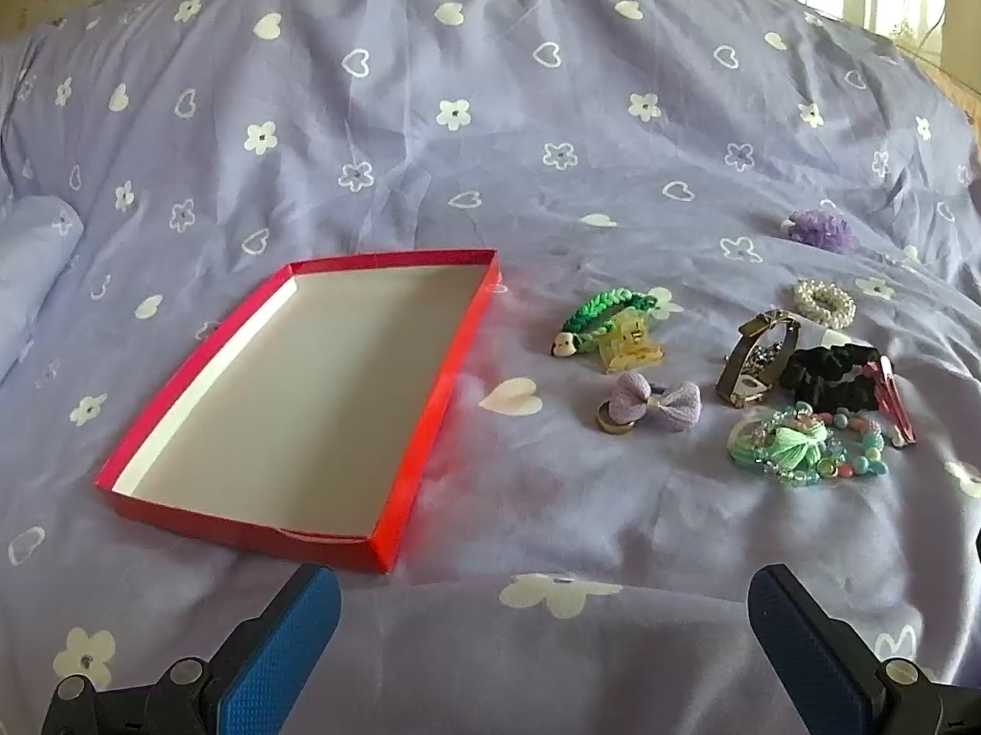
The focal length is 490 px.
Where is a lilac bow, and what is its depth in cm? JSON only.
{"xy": [678, 406], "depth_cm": 25.5}
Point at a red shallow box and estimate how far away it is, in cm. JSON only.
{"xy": [291, 434], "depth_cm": 27.2}
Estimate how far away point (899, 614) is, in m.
0.152
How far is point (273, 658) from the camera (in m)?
0.073
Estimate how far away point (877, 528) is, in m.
0.189
